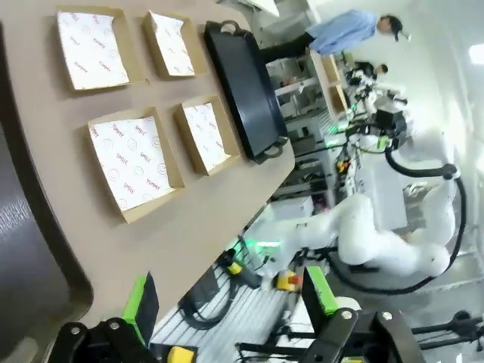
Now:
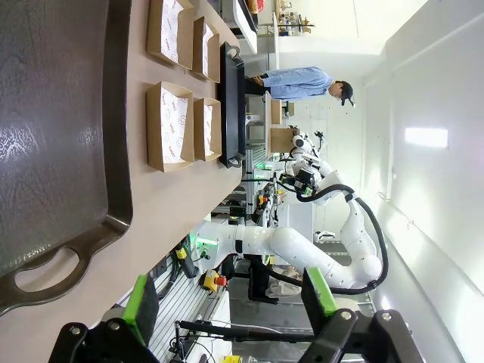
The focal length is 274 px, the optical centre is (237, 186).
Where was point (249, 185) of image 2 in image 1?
[323, 155]
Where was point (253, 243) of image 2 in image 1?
[320, 234]
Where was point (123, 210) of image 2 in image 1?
[80, 286]
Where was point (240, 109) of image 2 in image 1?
[266, 86]
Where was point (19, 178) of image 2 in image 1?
out of view
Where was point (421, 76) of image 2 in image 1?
out of view
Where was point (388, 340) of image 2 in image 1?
on the gripper
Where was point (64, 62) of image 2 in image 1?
out of view
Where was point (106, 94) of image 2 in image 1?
[18, 175]
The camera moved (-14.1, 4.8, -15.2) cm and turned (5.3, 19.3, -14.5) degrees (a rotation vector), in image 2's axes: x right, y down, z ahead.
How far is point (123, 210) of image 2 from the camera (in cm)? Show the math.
Same point in image 1: (80, 286)
Lens distortion: too large to triangulate
Estimated depth ~ 33.5 cm
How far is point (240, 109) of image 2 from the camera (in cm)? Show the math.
Same point in image 1: (266, 86)
Lens distortion: too large to triangulate
Estimated depth ~ 99.7 cm
